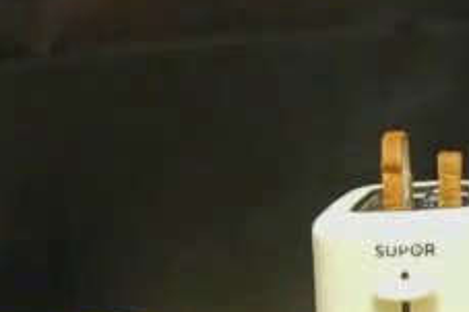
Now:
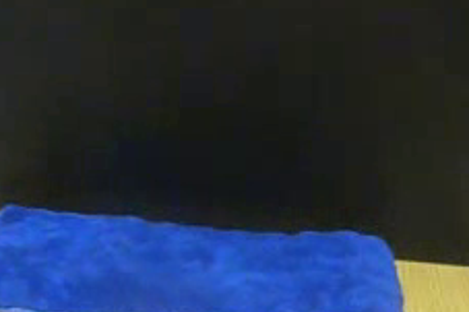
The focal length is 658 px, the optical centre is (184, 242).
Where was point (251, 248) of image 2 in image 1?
out of view
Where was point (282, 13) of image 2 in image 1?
[17, 145]
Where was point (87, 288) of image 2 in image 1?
out of view
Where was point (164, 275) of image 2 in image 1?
out of view
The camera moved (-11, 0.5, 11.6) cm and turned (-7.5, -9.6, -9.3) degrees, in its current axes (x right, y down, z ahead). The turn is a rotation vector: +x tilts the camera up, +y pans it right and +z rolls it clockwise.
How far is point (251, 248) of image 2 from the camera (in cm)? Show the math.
In image 1: out of view, so can't triangulate
Depth ≈ 54.0 cm
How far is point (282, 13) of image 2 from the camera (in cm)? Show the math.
In image 1: (17, 145)
Lens distortion: too large to triangulate
Depth ≈ 49.3 cm
